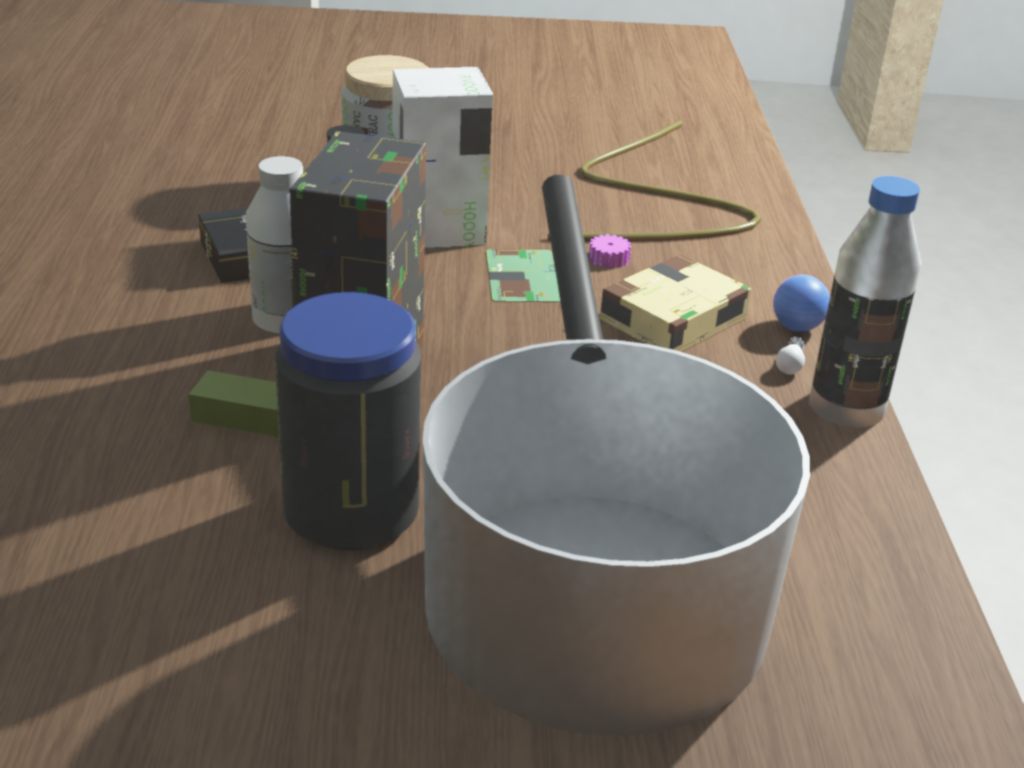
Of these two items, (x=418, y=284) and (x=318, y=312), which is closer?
(x=318, y=312)

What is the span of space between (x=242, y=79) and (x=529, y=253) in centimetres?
47.4

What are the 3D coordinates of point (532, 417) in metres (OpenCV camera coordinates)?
(0.012, 0.020, 0.799)

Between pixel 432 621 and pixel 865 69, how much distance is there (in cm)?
314.9

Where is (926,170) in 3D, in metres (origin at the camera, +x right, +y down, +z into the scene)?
(1.063, -0.548, 3.461)

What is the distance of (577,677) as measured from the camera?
2.170 feet

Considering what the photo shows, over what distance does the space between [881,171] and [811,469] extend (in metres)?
2.730

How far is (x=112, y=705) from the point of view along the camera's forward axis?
683mm

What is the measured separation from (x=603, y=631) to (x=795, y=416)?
1.131 feet

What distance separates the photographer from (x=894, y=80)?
135.44 inches

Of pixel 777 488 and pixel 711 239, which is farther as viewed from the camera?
pixel 711 239

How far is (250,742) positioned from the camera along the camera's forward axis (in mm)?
667

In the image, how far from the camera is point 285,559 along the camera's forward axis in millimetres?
783

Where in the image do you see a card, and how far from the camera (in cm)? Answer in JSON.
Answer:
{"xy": [522, 276], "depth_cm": 108.4}

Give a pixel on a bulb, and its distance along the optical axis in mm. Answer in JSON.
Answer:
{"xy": [791, 357], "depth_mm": 968}

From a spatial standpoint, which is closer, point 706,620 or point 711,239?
point 706,620

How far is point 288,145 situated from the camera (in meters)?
1.282

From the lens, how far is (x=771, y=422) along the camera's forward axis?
2.428 feet

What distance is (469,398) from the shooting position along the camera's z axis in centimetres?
75.7
